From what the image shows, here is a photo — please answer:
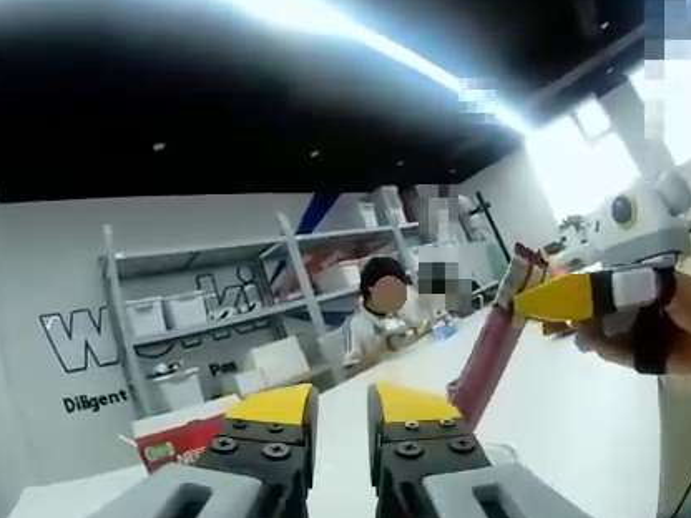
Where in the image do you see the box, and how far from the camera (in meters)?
[173,442], 0.510 meters

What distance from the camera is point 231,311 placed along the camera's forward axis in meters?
2.94

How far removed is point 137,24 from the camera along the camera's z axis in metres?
1.39

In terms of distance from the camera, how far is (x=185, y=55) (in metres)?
1.79

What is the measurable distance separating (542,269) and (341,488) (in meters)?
0.49

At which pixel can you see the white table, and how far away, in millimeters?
[567,439], 351 millimeters

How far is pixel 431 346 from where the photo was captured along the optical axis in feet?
5.06

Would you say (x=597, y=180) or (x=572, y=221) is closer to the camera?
(x=572, y=221)

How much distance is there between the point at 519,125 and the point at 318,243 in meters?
3.51

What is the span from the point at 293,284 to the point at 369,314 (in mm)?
1749

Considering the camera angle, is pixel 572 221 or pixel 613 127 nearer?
pixel 572 221

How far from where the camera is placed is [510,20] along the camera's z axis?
8.062 ft

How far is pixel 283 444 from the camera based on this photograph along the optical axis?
2.77 inches

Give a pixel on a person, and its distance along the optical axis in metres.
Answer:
(381,294), 1.744 metres

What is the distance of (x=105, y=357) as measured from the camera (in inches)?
84.39

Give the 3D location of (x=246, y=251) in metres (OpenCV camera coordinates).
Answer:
(-0.857, -0.056, 2.959)

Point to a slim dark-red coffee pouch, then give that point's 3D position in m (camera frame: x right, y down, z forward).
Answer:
(485, 352), at (0.076, 0.053, 0.177)

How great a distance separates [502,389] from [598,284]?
58.7 centimetres

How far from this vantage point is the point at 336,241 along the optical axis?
371.3 centimetres

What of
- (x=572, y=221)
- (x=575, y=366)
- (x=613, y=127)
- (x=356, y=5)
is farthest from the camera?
(x=613, y=127)

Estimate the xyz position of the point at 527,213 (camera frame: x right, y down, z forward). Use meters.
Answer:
(3.043, -0.711, 5.269)
